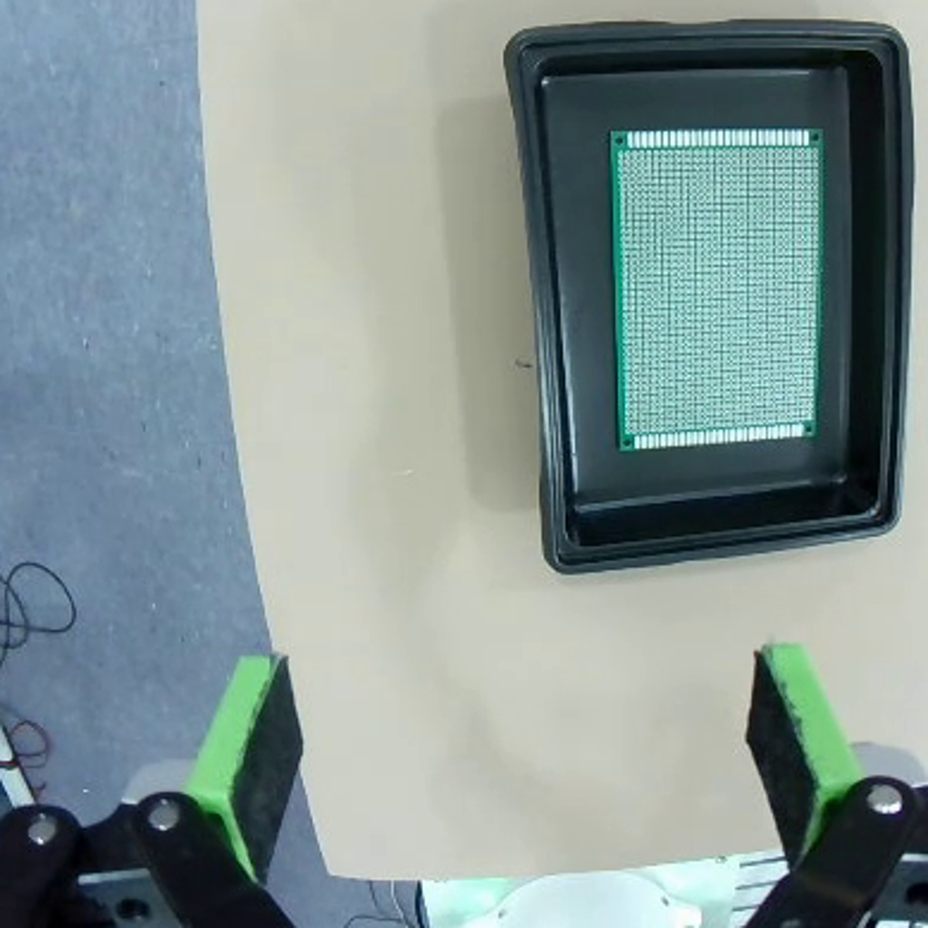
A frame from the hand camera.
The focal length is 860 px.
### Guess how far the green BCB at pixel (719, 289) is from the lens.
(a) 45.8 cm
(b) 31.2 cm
(b)

